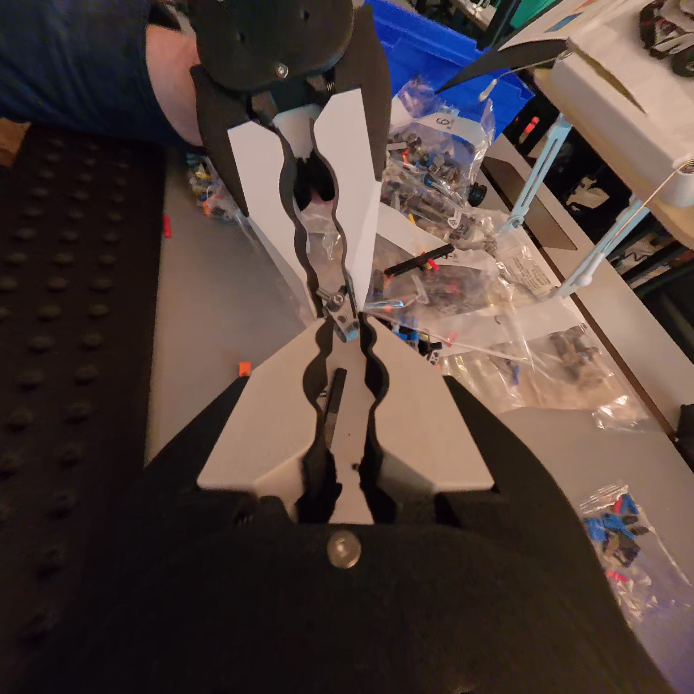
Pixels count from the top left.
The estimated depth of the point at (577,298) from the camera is 16.5 in.
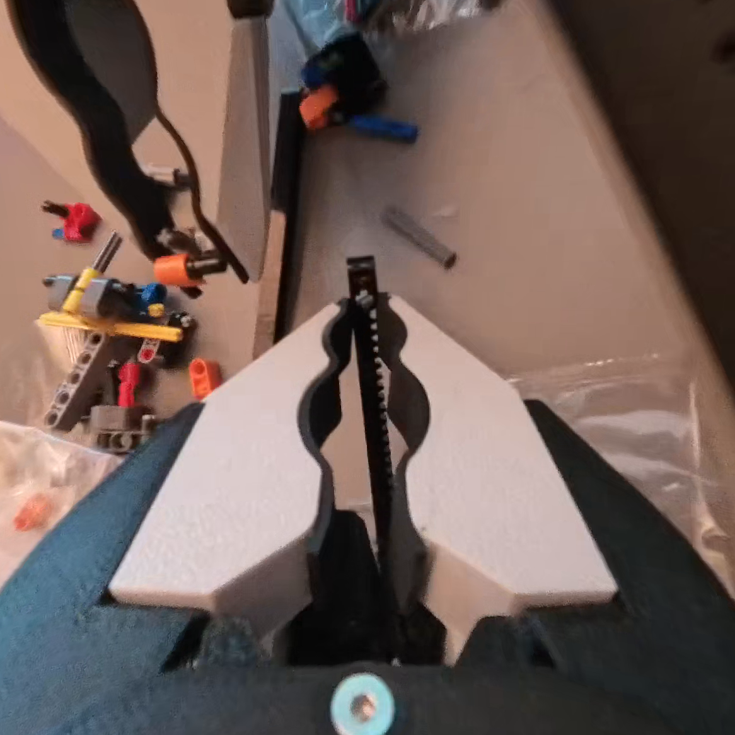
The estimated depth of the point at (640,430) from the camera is 5.8 in.
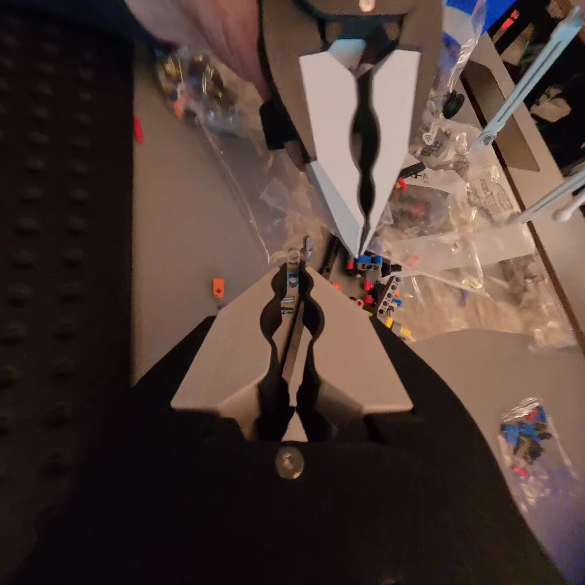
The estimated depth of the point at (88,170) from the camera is 6.6 in.
